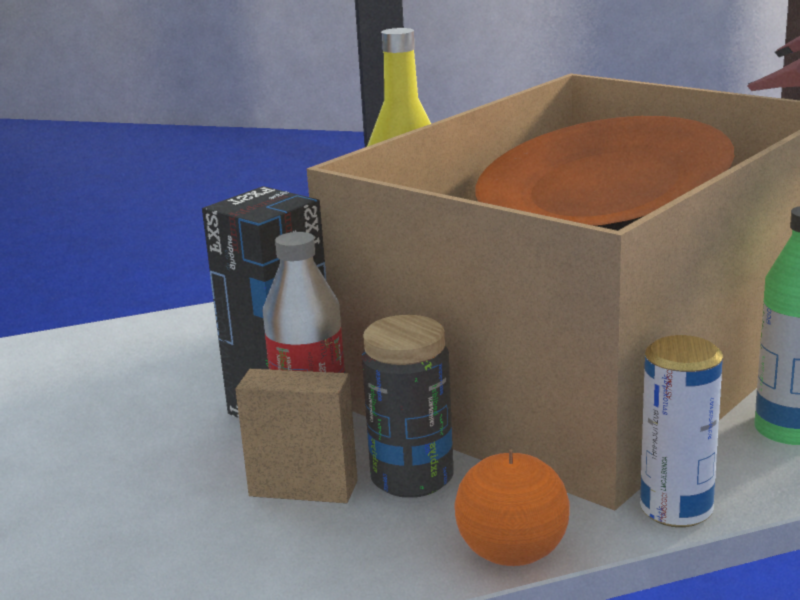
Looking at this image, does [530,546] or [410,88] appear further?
[410,88]

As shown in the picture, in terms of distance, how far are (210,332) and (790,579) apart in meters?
1.136

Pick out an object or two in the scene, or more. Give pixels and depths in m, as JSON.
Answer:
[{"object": "plate", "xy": [606, 168], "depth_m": 1.098}, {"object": "can", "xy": [680, 429], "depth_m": 0.817}]

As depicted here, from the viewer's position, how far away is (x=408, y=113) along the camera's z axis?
1097 millimetres

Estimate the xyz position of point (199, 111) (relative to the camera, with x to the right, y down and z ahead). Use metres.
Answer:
(-0.816, -0.767, 4.763)

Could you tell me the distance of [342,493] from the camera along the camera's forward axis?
90.3 cm

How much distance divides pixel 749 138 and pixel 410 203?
40.6 cm

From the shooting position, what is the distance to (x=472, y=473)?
0.813m

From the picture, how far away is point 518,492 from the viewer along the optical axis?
0.786 m

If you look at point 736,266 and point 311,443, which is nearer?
point 311,443

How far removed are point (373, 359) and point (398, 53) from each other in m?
0.342

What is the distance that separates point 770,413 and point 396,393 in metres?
0.317

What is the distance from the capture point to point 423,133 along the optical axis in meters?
1.073

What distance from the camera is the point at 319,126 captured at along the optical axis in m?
4.616

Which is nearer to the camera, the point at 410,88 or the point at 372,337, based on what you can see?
the point at 372,337

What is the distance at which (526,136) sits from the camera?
120.1cm

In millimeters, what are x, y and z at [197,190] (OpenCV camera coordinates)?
(-688, -372, 3973)

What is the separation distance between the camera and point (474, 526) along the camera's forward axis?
79.4 cm
